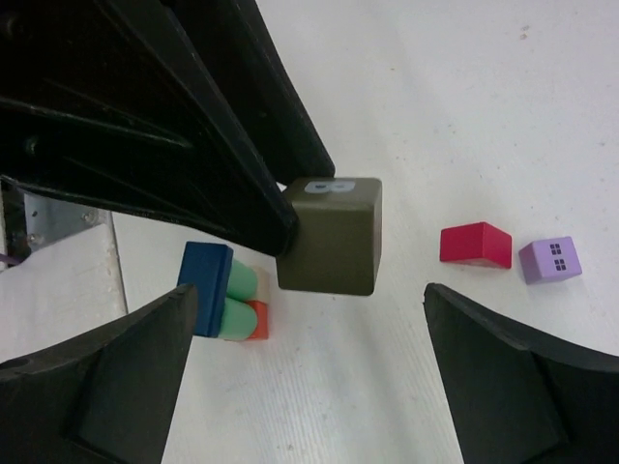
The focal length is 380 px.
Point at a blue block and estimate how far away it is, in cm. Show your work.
Position in the image: (207, 261)
Edges: (194, 333), (209, 244)
Size in the image = sqrt((209 - 194)**2 + (333 - 244)**2) = 90 px
Real size ~ 5.6 cm
Distance = focal length * real size / size in the image = 380 * 5.6 / 90 = 23.6 cm
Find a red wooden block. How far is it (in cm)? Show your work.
Position in the image: (478, 244)
Edges: (440, 239), (510, 247)
Size in the image = sqrt((510 - 440)**2 + (247 - 239)**2) = 70 px
Real size ~ 5.6 cm
Distance = focal length * real size / size in the image = 380 * 5.6 / 70 = 30.4 cm
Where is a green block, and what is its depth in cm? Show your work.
Position in the image: (239, 319)
Edges: (235, 340), (242, 303)
Size in the image = sqrt((242 - 235)**2 + (340 - 303)**2) = 38 px
Real size ~ 2.7 cm
Distance = focal length * real size / size in the image = 380 * 2.7 / 38 = 27.0 cm
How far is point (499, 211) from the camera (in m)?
0.33
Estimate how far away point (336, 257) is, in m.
0.11
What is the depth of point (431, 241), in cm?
32.9
